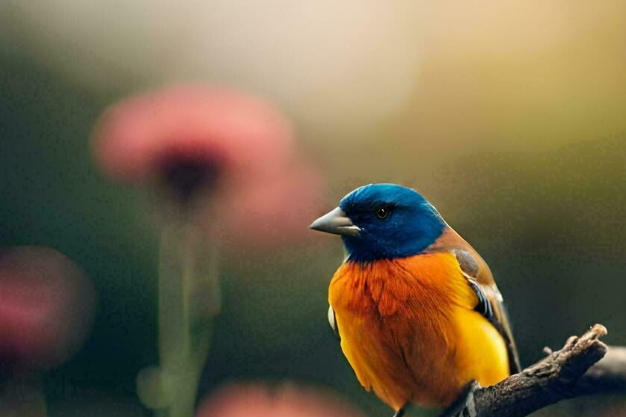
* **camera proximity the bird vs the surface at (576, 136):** the bird
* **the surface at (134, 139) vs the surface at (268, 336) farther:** the surface at (268, 336)
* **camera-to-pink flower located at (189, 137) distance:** 504mm
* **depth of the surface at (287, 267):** 671mm
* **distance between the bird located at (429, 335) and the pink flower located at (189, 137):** 113mm
